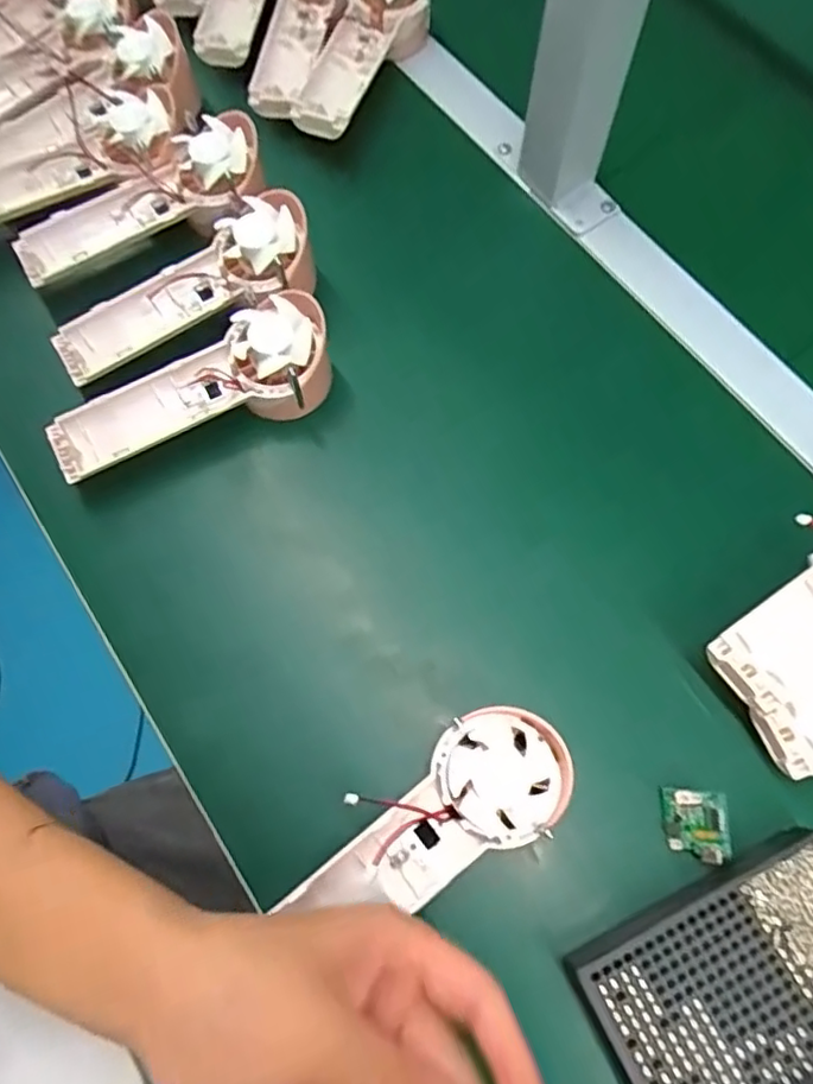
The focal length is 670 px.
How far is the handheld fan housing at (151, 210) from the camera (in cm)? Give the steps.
Edges: (18, 262), (258, 142)
Physical size ≈ 17.9 cm
Size in the image = sqrt((258 - 18)^2 + (262 - 142)^2) = 268 px
Distance = focal length * physical size / size in the image = 670 * 17.9 / 268 = 44.7 cm
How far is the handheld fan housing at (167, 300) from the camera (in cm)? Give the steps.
Edges: (51, 340), (307, 233)
Physical size ≈ 18.0 cm
Size in the image = sqrt((307 - 51)^2 + (340 - 233)^2) = 277 px
Distance = focal length * physical size / size in the image = 670 * 18.0 / 277 = 43.5 cm
